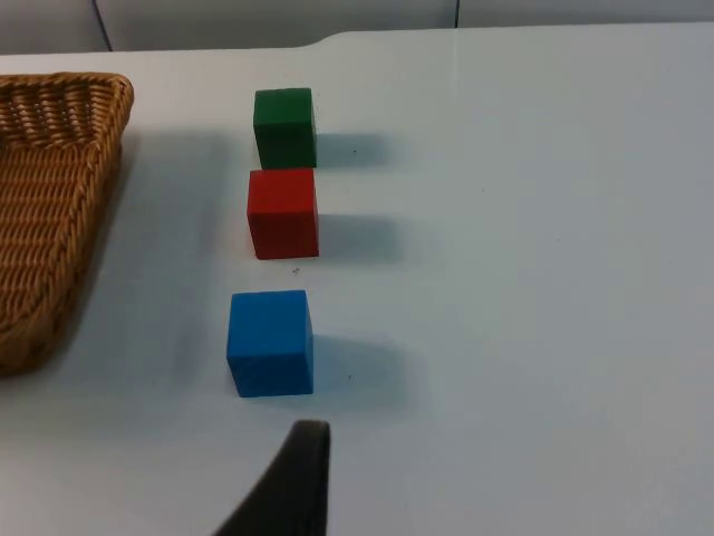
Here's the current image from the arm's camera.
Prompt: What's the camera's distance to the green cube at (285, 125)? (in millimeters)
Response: Roughly 566mm.

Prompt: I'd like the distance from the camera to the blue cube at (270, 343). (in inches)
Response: I'd estimate 16.3in.

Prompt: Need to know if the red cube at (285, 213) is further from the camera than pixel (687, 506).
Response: yep

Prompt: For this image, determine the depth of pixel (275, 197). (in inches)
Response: I'd estimate 19.8in.

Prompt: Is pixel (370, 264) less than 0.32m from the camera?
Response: nope

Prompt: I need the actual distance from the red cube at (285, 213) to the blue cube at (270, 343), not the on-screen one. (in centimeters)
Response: Around 11.7cm, point to point.

